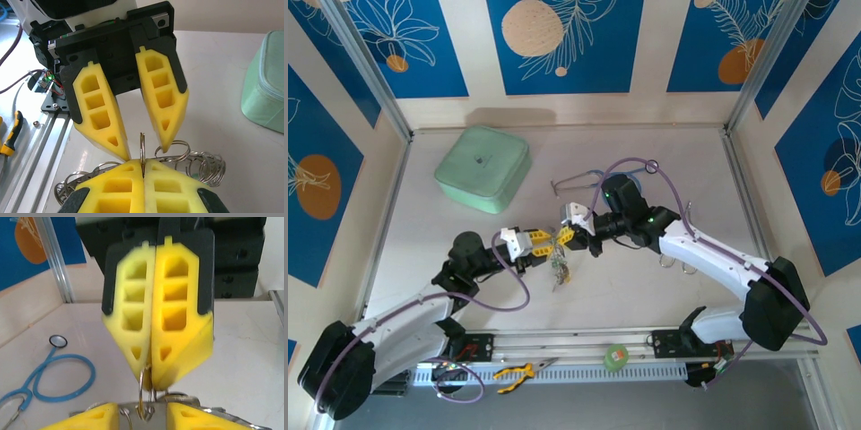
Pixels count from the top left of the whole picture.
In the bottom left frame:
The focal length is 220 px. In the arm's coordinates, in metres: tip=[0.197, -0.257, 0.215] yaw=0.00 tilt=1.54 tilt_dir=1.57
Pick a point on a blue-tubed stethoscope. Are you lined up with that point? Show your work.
Blue-tubed stethoscope: pixel (37, 373)
Going straight down, the gripper lands at: (145, 429)
Offset right in the picture ≈ -0.257 m
Offset up in the picture ≈ 0.313 m
Picture right, in the arm's axes = (cos(yaw), sin(yaw)) = (cos(0.00), sin(0.00)) = (1.000, 0.000)
Picture up, in the arm's axes = (-sin(yaw), cos(yaw)) = (0.000, 1.000)
Move = offset right · picture right + offset up · picture up = -0.257 · (1.000, 0.000) + 0.313 · (0.000, 1.000) = (-0.257, 0.313) m
Goal = tip + move = (0.197, -0.257) + (-0.257, 0.313) = (-0.060, 0.056) m
Distance to move = √((-0.257)² + 0.313²) = 0.405 m
Lined up (within 0.02 m)? 0.405 ≥ 0.02, so no
